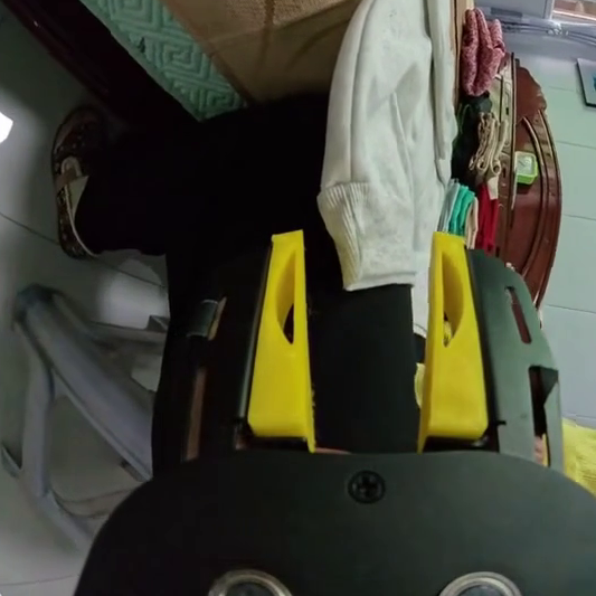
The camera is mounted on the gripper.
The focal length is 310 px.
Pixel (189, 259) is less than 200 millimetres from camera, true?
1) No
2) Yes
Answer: 1)
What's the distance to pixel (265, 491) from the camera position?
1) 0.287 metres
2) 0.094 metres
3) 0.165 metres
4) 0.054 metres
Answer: 4)
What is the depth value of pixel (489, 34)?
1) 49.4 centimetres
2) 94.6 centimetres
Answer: 2)
